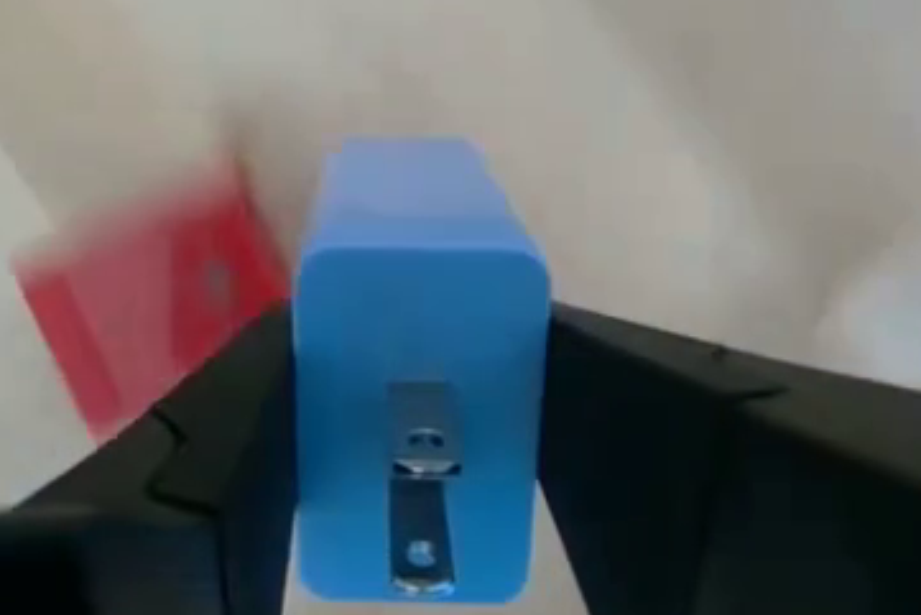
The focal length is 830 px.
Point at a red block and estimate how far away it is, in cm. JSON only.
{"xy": [141, 297], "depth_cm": 18.8}
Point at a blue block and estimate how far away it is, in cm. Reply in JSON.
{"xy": [424, 284], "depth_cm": 9.0}
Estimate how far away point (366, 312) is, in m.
0.091
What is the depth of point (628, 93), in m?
0.207
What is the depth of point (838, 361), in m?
0.206
